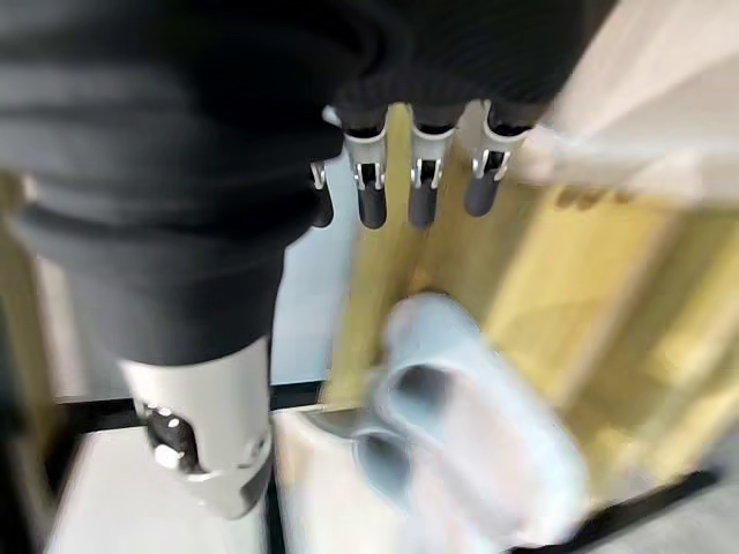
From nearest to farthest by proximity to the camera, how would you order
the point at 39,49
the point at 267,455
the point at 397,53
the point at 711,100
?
the point at 39,49 < the point at 397,53 < the point at 267,455 < the point at 711,100

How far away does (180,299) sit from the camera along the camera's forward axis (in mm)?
51

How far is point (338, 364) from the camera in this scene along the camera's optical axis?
445mm

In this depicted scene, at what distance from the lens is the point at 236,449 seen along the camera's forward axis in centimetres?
7.0

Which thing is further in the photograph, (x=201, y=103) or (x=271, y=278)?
(x=271, y=278)

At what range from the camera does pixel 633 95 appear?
0.185m

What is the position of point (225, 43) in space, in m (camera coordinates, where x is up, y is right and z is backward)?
(0.028, -0.014, -0.040)

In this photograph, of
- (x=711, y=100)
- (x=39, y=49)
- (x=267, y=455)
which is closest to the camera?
(x=39, y=49)

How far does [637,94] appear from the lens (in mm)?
184

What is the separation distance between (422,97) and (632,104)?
185 millimetres

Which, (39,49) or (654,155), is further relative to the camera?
(654,155)

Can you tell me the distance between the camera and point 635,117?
0.185 meters

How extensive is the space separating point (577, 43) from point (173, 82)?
64mm

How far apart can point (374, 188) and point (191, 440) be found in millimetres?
124

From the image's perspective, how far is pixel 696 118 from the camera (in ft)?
0.540

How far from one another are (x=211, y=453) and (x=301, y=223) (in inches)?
1.80

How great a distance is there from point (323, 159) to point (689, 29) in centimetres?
21.7

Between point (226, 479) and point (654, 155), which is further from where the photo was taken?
point (654, 155)

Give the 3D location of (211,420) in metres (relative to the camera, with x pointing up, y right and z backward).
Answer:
(-0.023, -0.025, -0.064)

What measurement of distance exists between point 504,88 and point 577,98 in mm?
179

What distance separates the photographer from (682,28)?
0.549ft

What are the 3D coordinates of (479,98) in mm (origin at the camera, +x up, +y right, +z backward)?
(39, 25, -73)

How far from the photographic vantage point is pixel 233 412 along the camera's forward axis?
6.6cm
